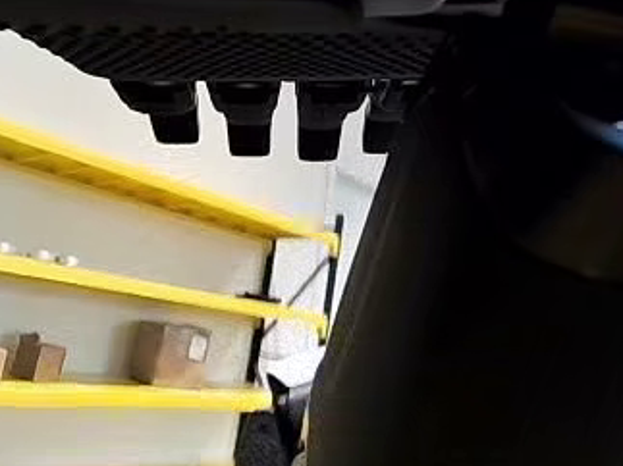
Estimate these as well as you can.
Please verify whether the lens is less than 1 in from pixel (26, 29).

Nope.

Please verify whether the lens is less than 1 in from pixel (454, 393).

Nope.

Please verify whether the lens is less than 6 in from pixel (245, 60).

Yep.

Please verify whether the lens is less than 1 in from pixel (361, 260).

Nope.

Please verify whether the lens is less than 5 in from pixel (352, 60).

Yep.

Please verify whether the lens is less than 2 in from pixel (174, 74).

Nope.

